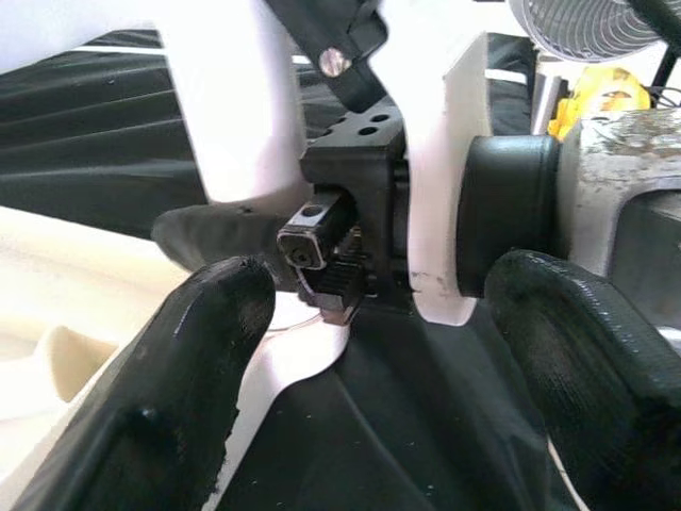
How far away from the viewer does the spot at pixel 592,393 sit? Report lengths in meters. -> 0.064 meters
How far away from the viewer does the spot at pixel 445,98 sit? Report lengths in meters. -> 0.094 meters
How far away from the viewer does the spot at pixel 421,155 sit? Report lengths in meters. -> 0.101 meters
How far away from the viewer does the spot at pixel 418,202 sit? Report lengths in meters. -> 0.106 meters
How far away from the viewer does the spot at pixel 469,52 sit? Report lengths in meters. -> 0.098 meters
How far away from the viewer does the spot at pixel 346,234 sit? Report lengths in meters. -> 0.118 meters
